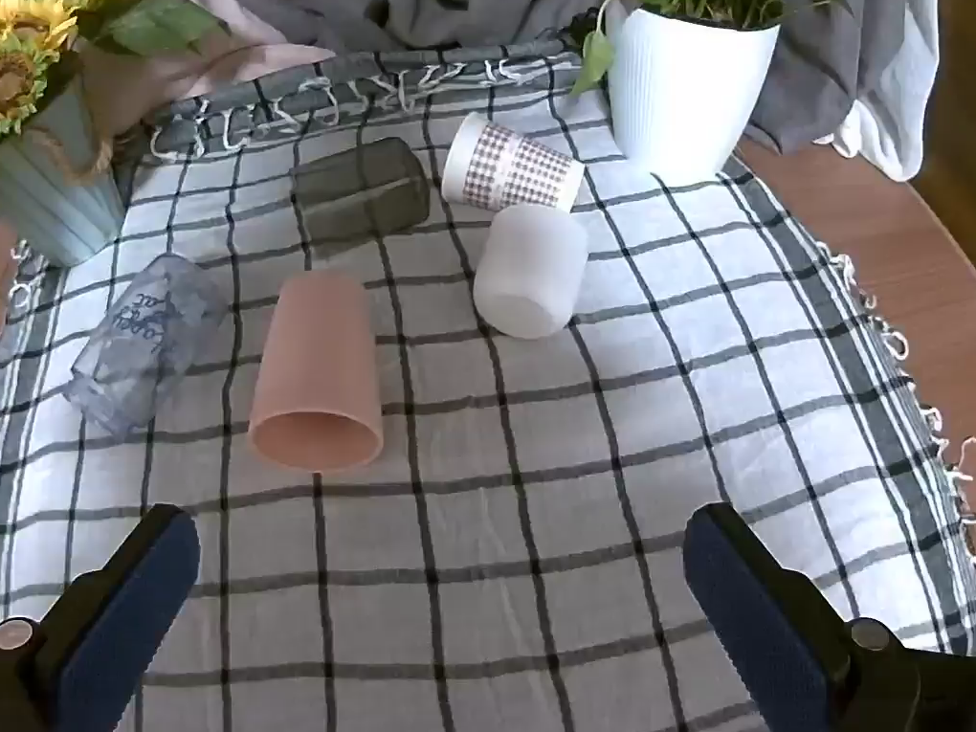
longest side of the pink cup located at <299, 431> ... 122 mm.
longest extent of the patterned paper cup located at <497, 166> ... 95 mm.
the cloth located at <459, 642>-the patterned paper cup located at <497, 166> closer to camera ... The cloth.
the white cup located at <528, 275> measured width ... 64 mm.
